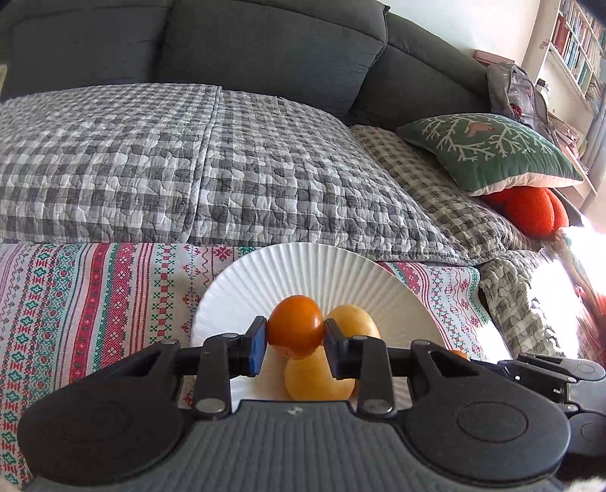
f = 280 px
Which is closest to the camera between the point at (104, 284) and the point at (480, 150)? the point at (104, 284)
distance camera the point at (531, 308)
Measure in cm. approx. 29.4 cm
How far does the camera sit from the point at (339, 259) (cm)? approx. 27.1 cm
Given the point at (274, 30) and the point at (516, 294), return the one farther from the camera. the point at (274, 30)
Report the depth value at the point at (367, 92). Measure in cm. approx. 67.9 cm
